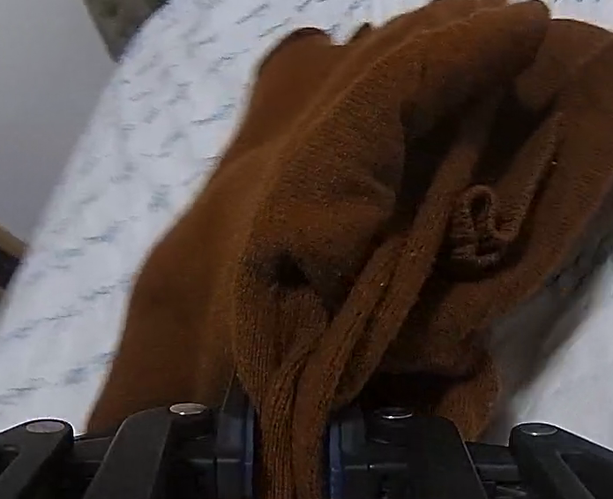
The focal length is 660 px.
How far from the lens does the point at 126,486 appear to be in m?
0.07

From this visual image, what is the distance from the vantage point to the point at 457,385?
0.14 meters

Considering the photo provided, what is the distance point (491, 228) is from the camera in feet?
0.43

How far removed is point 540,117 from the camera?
0.14 metres

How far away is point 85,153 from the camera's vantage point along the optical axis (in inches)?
27.59

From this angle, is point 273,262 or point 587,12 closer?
point 273,262

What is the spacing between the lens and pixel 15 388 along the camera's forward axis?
50.7cm

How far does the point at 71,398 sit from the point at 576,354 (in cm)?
35.3

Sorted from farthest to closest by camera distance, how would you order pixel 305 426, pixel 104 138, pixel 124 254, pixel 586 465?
pixel 104 138
pixel 124 254
pixel 305 426
pixel 586 465

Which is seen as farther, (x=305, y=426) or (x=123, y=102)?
(x=123, y=102)

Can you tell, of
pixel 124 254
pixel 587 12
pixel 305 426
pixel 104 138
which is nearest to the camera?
pixel 305 426

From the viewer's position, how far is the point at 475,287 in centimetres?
13.6

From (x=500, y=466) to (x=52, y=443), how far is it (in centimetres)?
6.3

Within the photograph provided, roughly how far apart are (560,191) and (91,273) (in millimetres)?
439

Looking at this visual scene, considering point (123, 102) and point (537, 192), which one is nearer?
point (537, 192)

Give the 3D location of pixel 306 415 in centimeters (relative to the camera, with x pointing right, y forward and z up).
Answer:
(0.0, 10.6, -2.7)

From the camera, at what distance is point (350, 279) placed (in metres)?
0.12

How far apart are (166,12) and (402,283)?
76.1 centimetres

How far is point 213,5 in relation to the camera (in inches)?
25.04

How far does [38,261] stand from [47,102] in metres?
0.79

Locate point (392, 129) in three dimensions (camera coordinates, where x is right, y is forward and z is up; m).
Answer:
(0.016, 0.122, 0.022)

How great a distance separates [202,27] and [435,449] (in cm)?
60.7

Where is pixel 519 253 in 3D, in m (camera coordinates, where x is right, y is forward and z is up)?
(0.046, 0.138, -0.001)
